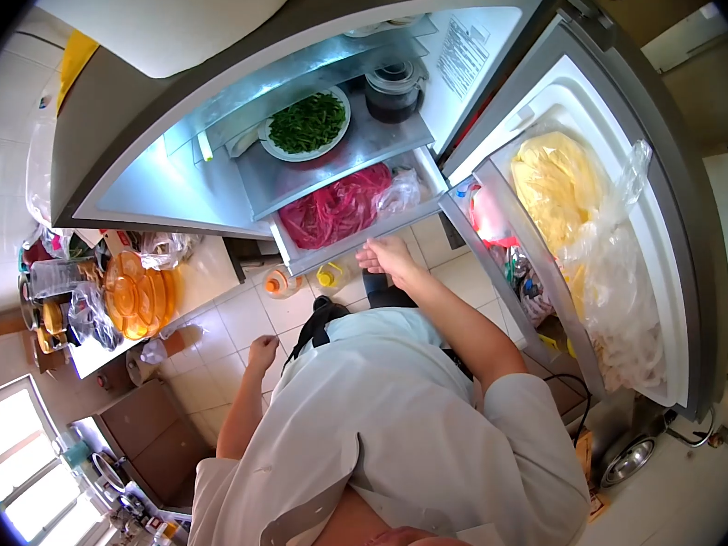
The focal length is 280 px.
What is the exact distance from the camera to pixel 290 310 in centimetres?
153.8

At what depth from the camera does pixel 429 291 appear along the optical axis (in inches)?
18.99

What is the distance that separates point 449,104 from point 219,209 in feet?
1.495

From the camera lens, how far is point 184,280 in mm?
716

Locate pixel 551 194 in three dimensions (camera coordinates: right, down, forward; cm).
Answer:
(19.5, -8.4, 24.0)

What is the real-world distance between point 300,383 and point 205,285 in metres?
0.497

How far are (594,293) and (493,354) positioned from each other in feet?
0.671

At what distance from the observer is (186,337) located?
165.1 centimetres

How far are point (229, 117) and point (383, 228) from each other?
0.389m

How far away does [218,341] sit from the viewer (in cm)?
162.0

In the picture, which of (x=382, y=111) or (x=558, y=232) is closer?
(x=558, y=232)

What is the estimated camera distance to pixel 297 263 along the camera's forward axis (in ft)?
2.058

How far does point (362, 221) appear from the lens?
695mm

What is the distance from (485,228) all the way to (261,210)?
48.4 cm

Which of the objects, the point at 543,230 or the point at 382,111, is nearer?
the point at 543,230

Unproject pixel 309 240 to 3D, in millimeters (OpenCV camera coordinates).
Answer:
(-136, -80, 690)

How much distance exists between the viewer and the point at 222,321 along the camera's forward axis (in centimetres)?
158.8

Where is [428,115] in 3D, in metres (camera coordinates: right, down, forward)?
(0.135, -0.338, 0.526)

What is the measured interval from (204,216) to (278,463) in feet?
1.305

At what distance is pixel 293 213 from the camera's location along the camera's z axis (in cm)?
65.8
